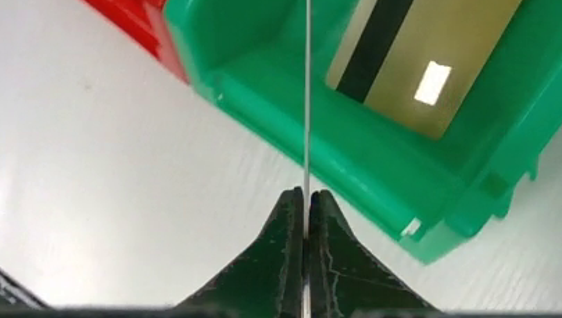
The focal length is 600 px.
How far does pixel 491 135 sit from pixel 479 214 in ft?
0.234

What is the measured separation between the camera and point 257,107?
0.750 ft

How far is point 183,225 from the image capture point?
1.031 ft

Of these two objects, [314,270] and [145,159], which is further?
[145,159]

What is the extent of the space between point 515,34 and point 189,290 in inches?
8.16

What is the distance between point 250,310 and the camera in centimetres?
7.8

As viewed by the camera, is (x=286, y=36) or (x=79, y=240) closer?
(x=286, y=36)

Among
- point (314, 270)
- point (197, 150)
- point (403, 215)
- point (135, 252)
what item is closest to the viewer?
point (314, 270)

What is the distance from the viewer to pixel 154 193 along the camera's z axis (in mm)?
318

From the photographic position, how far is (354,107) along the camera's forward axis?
0.249 meters

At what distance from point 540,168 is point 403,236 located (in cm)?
6.3

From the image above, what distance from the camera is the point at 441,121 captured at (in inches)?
9.35

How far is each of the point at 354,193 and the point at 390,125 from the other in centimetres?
4.3

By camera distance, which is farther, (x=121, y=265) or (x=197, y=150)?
(x=121, y=265)

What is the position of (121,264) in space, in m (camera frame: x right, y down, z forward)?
(-0.088, 0.058, 0.340)

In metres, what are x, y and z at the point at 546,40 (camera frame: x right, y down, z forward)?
(0.098, -0.043, 0.213)

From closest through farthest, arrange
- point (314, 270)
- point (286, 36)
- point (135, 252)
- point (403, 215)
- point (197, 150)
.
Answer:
point (314, 270) < point (403, 215) < point (286, 36) < point (197, 150) < point (135, 252)

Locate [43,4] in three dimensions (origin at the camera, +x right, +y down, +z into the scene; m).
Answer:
(-0.125, -0.082, 0.321)

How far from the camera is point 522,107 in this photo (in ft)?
0.527

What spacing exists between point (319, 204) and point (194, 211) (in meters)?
0.189

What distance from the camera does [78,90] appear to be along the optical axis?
0.324 meters

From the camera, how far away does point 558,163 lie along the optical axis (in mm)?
228

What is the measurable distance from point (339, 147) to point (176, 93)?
0.355 feet
